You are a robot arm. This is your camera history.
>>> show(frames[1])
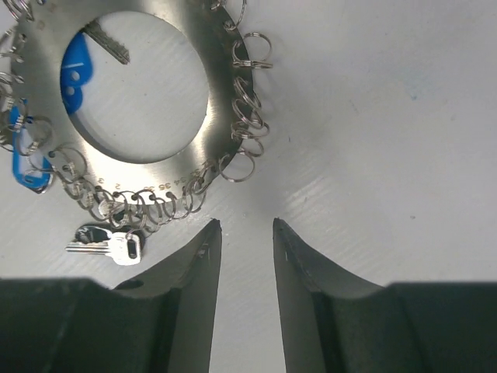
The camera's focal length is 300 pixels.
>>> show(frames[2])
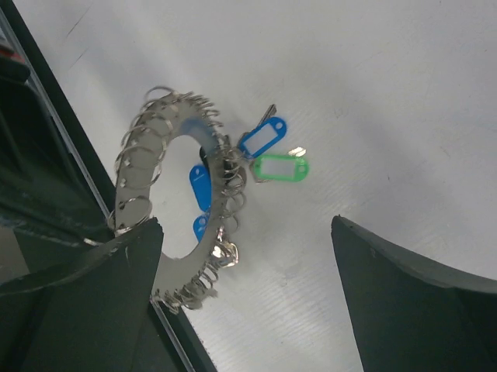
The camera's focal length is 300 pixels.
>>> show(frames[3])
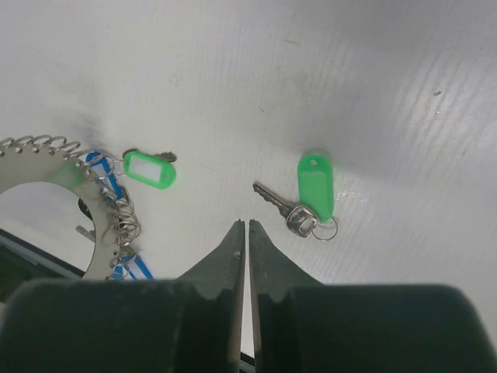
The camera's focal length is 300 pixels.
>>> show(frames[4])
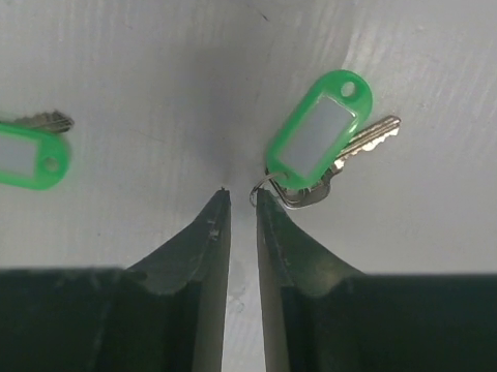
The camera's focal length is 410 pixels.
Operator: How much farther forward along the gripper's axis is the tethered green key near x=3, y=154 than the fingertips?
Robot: 12mm
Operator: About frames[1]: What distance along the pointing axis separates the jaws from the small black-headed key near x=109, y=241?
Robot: 24mm
